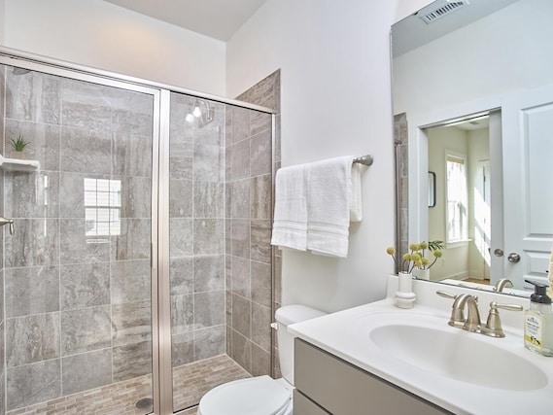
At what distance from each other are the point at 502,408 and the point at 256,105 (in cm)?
179

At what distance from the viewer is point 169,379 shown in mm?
1684

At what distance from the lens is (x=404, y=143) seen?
1.20 m

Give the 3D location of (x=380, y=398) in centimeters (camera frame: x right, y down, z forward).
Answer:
(23, 42, 65)

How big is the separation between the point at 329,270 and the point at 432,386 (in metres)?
0.91

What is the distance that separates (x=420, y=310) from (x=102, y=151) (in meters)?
1.99

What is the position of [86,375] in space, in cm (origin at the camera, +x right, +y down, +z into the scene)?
(-119, 105, 187)

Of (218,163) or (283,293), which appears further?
(218,163)

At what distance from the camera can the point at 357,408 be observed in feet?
2.28

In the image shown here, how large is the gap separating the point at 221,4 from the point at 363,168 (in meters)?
1.58

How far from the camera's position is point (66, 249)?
6.04 ft

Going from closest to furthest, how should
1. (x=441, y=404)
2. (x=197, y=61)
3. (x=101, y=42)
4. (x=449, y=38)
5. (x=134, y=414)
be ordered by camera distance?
(x=441, y=404) < (x=449, y=38) < (x=134, y=414) < (x=101, y=42) < (x=197, y=61)

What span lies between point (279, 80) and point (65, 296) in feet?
6.19

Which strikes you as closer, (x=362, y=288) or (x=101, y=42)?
(x=362, y=288)

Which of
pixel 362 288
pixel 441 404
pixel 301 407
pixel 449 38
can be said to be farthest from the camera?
pixel 362 288

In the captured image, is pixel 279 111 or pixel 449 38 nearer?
pixel 449 38

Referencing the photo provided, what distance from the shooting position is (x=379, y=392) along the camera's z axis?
66 cm

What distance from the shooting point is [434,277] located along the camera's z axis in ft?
3.65

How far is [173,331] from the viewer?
187cm

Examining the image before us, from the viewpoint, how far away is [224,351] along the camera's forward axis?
225 centimetres

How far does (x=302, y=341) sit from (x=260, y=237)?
116cm

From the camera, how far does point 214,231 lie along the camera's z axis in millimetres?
2260

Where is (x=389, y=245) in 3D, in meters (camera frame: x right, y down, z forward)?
(0.46, 0.15, 1.22)
